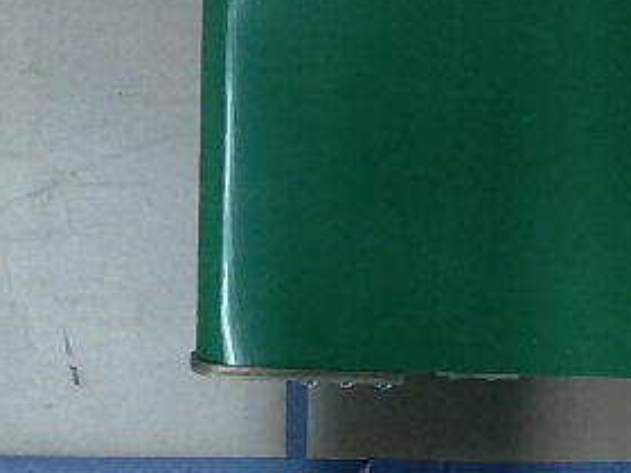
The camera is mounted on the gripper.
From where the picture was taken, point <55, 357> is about 47.3 centimetres away.
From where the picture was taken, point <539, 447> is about 49.1 centimetres away.
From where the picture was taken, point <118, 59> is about 44.9 centimetres away.
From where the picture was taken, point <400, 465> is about 48.9 centimetres away.
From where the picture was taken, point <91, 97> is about 45.1 centimetres away.
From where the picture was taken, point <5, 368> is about 47.3 centimetres away.
